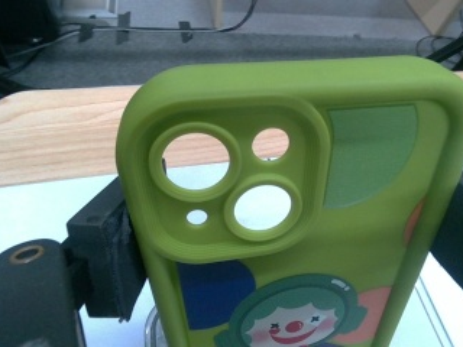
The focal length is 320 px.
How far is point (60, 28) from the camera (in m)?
1.28
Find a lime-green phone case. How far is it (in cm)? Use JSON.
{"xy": [298, 217], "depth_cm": 7.3}
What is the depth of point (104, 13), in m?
1.43
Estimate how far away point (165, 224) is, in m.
0.07
